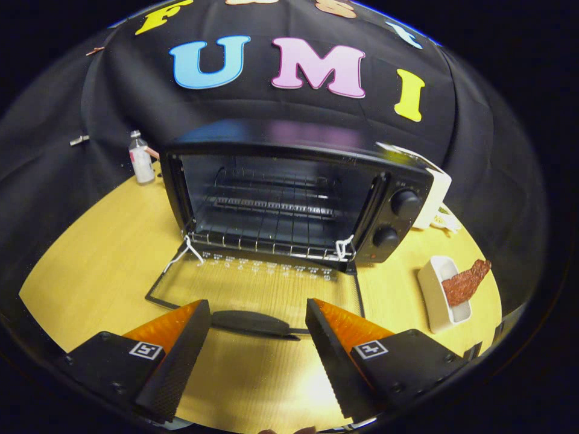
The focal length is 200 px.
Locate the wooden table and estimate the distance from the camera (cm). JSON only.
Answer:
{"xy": [107, 253], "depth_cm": 26.3}

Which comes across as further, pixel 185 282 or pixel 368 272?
pixel 368 272

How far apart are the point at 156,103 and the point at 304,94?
23.10 inches

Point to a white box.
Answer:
(435, 193)

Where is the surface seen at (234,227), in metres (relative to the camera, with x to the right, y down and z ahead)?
(-0.094, 0.021, 0.329)

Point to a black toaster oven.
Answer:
[287,193]

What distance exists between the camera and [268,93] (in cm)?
59.5

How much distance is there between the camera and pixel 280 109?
0.64 meters

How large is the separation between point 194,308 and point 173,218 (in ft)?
1.07

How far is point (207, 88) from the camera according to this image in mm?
552

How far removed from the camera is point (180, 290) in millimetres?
231

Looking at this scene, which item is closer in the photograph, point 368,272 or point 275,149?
point 275,149

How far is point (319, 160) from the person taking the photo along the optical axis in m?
0.19

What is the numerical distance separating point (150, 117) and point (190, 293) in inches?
31.57

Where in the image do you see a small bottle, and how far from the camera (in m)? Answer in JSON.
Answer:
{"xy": [142, 160], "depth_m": 0.447}

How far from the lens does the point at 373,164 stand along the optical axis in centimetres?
19.4

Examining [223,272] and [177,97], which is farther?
[177,97]

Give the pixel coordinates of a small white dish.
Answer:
[438, 295]

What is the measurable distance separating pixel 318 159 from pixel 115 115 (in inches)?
36.33

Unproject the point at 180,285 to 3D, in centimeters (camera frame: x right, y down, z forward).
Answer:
(-15.5, 11.4, 23.8)

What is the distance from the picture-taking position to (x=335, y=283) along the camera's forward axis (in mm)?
267

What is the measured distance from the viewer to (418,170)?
7.65 inches
